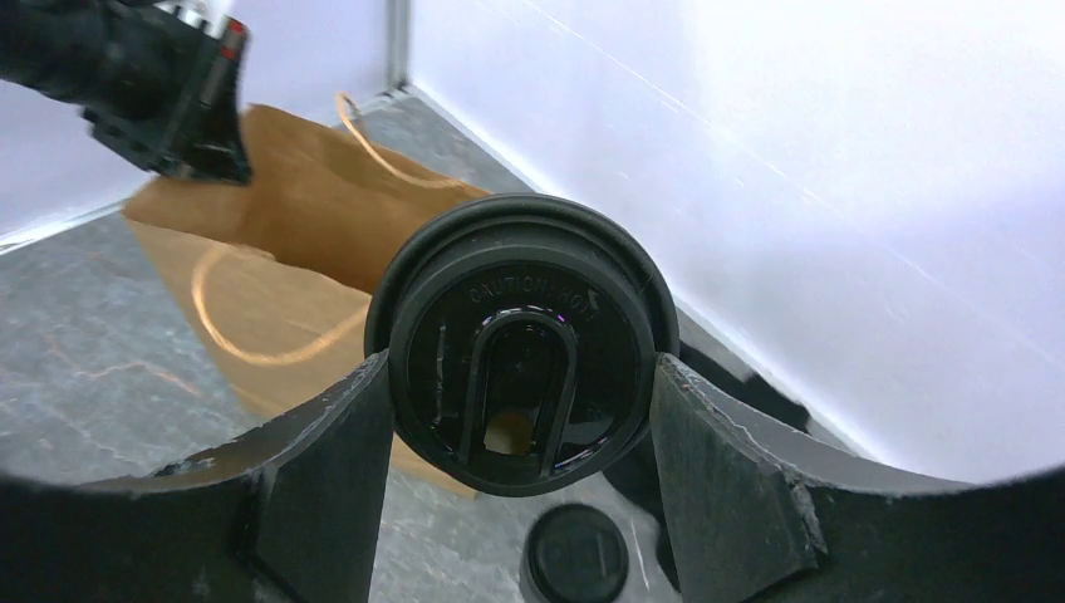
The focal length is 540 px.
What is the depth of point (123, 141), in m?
0.308
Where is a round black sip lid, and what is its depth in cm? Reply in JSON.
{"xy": [523, 319], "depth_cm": 13.7}
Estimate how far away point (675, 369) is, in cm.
12.7
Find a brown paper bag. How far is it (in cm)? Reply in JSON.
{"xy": [300, 226], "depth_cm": 44.8}
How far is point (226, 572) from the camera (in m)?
0.062
